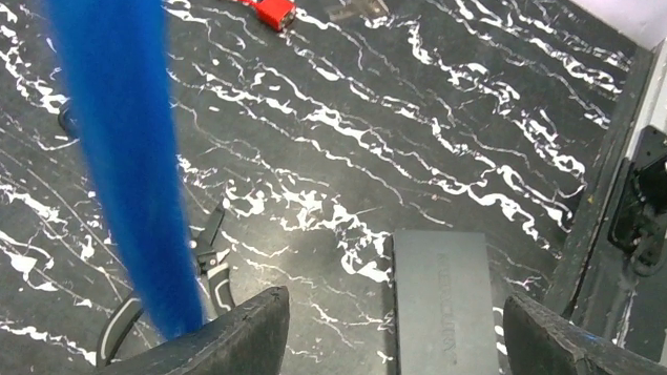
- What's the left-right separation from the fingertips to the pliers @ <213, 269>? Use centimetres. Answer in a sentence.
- The sideways correction needed to align the end effector with the pliers @ <213, 269> is 16.9 centimetres left.
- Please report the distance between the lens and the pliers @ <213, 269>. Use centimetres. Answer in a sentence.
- The z-distance from the camera to the pliers @ <213, 269> is 41.5 centimetres.
